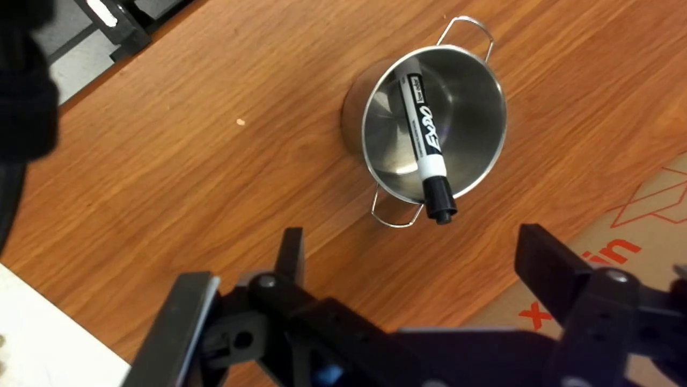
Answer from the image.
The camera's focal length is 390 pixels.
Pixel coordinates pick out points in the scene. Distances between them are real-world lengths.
The point at [494, 174] and the point at [83, 217] are 30.7 cm apart.
The point at [157, 163] has a depth from the camera of 27.0 cm.
From the camera's viewpoint, the closer of the point at [83, 217] and the point at [604, 92] is the point at [83, 217].
Seen from the camera, of the point at [494, 174] and the point at [103, 223] the further one is the point at [494, 174].
The z-distance from the camera to the point at [277, 105] is 27.6 cm.
In this image, the depth of the point at [470, 35] is roughly 29.0 cm.
